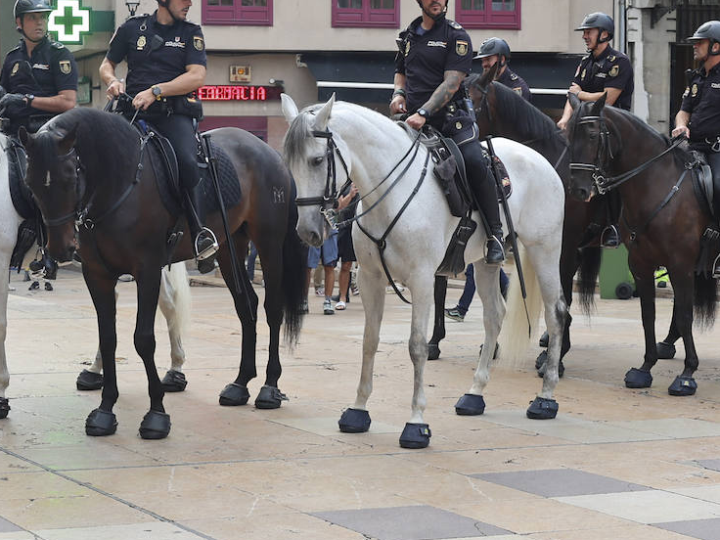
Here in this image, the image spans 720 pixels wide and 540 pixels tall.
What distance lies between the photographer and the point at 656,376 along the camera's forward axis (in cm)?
1125

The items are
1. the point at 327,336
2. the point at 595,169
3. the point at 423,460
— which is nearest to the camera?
the point at 423,460

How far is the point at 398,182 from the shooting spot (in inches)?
330

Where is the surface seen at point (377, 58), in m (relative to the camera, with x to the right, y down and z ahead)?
(0.35, -4.38, 29.06)

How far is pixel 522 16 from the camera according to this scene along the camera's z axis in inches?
1174

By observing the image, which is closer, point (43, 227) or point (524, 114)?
point (43, 227)

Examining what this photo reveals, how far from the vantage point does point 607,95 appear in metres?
11.8

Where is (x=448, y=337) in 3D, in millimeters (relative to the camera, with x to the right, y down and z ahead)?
(865, 654, 13888)

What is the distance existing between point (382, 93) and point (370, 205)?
2017 centimetres

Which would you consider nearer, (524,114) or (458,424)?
(458,424)

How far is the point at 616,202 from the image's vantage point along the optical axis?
11152 mm

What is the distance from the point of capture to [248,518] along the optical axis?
6340mm

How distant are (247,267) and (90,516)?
5.31 m

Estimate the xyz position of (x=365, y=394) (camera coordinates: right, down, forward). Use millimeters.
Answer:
(32, 762, 8671)

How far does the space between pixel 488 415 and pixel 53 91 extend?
3.79 m

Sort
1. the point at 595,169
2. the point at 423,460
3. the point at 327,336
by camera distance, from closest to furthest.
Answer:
the point at 423,460 → the point at 595,169 → the point at 327,336

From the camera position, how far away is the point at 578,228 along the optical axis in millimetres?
11574

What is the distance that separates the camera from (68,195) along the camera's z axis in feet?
26.4

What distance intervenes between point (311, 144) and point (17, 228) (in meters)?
2.41

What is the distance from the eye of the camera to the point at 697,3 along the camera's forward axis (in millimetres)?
29731

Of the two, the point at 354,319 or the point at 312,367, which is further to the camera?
the point at 354,319

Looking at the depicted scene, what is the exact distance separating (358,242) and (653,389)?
10.3 ft

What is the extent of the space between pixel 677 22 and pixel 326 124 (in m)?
23.2
